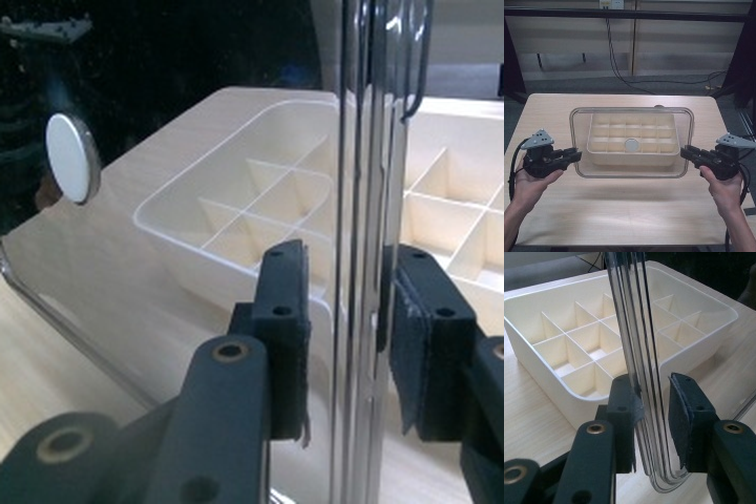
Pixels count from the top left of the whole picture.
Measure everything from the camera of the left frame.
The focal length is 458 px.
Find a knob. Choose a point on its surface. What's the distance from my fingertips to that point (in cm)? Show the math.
Where the fingertips would meet: at (339, 278), depth ≈ 11.2 cm
Knob: at (72, 158), depth ≈ 21.4 cm
Forward = object depth - fingertip depth = 21.4 - 11.2 = 10.2 cm
Right of the fingertips ≈ -11.8 cm
Down from the fingertips ≈ -5.0 cm
Straight-line distance = √(forward² + right² + down²) = √(10.2² + (-11.8)² + (-5.0)²) = 16.4 cm
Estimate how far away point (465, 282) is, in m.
0.256
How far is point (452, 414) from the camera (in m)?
0.077
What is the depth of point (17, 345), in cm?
40.1
